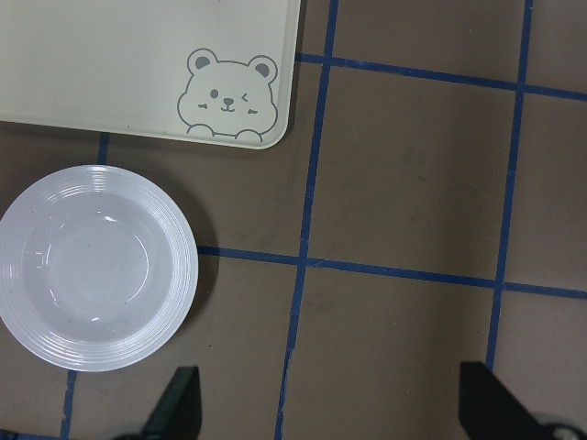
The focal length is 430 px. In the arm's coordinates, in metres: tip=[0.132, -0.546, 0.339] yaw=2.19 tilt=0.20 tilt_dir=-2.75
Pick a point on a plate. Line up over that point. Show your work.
Plate: at (95, 265)
Spot straight below the gripper: (294, 292)
Gap right in the image ≈ -0.226 m
Gap up in the image ≈ 0.037 m
Image right, in the arm's axes = (cos(yaw), sin(yaw)) = (cos(2.19), sin(2.19)) = (-0.580, 0.814)
Image up, in the arm's axes = (-sin(yaw), cos(yaw)) = (-0.814, -0.580)
Move = gap right × image right + gap up × image up = -0.226 × (-0.580, 0.814) + 0.037 × (-0.814, -0.580) = (0.101, -0.205) m
Goal = tip + move = (0.132, -0.546) + (0.101, -0.205) = (0.233, -0.751) m
Length of the move = √(0.101² + (-0.205)²) = 0.229 m
Lined up before the move (within 0.02 m)? 0.229 ≥ 0.02, so no
